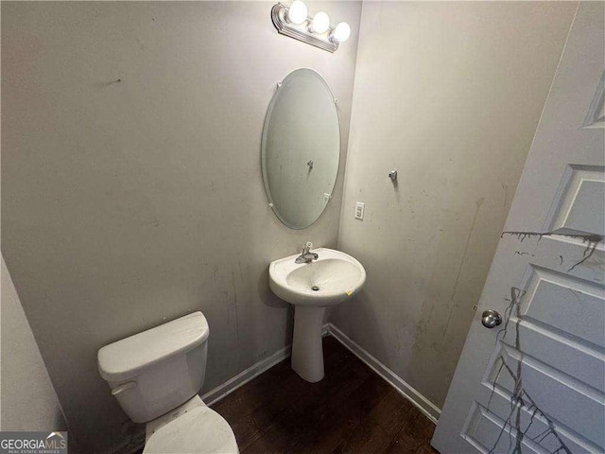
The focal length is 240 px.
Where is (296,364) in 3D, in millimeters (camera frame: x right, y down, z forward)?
(-40, 904, 1553)

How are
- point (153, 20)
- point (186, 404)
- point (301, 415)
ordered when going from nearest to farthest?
point (153, 20), point (186, 404), point (301, 415)

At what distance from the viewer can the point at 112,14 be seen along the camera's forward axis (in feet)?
2.37

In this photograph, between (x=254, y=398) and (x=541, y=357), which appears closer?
(x=541, y=357)

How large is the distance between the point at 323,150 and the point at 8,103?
3.97 ft

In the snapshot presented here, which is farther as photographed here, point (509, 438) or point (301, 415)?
point (301, 415)

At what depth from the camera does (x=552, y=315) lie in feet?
2.47

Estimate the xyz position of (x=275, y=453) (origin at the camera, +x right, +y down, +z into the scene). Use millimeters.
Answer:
(-132, 1110, 1158)

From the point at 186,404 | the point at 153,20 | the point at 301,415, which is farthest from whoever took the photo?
the point at 301,415

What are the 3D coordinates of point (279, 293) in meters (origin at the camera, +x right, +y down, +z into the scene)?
(-0.12, 0.34, 1.21)

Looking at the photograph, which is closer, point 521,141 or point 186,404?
point 521,141

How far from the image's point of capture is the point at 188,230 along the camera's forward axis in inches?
40.6

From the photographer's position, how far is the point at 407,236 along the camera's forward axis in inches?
50.6

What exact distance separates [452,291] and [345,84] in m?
1.26

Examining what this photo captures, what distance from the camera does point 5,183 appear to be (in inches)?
26.6

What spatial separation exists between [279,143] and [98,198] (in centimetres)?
78

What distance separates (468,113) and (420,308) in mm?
975

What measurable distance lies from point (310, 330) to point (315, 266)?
0.38m

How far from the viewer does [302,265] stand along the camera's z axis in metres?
1.38

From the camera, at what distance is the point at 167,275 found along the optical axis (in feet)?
3.36

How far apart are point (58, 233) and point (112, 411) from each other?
0.84 metres

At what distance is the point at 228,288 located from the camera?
123cm

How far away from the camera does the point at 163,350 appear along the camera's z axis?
2.99 feet
